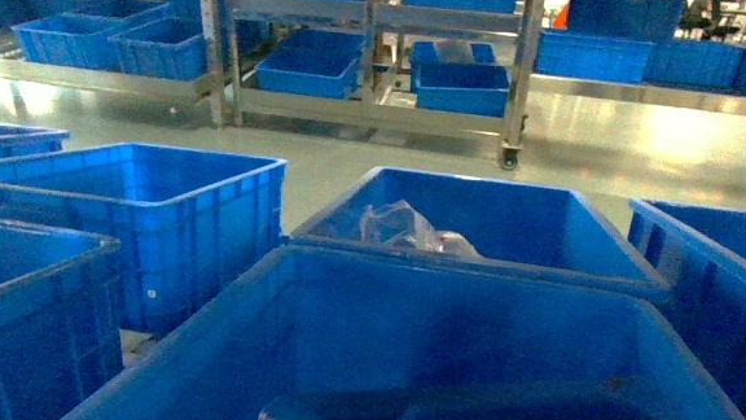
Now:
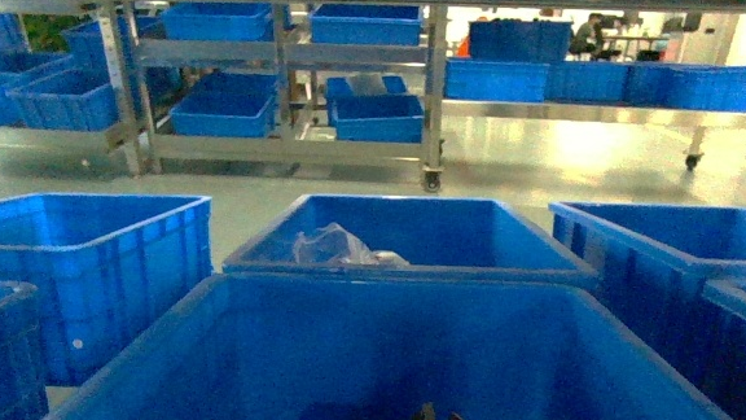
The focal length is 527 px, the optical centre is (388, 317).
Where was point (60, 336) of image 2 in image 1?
[137, 284]
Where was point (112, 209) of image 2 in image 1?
[193, 165]
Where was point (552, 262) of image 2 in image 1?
[622, 268]
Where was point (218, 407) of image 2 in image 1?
[272, 374]
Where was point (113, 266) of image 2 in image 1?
[189, 223]
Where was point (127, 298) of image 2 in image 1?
[199, 255]
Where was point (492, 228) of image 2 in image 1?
[565, 221]
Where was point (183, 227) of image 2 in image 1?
[257, 189]
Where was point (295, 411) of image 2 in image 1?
[345, 385]
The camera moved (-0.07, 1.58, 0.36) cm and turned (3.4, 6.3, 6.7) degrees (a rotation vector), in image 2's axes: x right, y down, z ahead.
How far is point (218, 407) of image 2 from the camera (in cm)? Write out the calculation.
Same point in image 1: (272, 374)
Lens distortion: small
With the camera's turn undone = (272, 374) rotated by (-3.4, -6.3, -6.7) degrees = (218, 425)
Disparity in y = 425 - 407 = 18 px
Pixels from centre = 425 - 317 = 108 px
Depth = (focal length * move down - pixels from centre * move ahead) / disparity = (527 * 1.58 - 108 * 0.36) / 18 = (832.66 - 38.88) / 18 = 793.78 / 18 = 44.1 cm
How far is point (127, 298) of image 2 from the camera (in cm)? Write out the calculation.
Same point in image 1: (199, 255)
Lens distortion: small
With the camera's turn undone = (199, 255) rotated by (-3.4, -6.3, -6.7) degrees = (127, 311)
Disparity in y = 311 - 298 = 13 px
Pixels from centre = 311 - 317 = -6 px
Depth = (focal length * move down - pixels from centre * move ahead) / disparity = (527 * 1.58 - (-6) * 0.36) / 13 = (832.66 - (-2.16)) / 13 = 834.82 / 13 = 64.2 cm
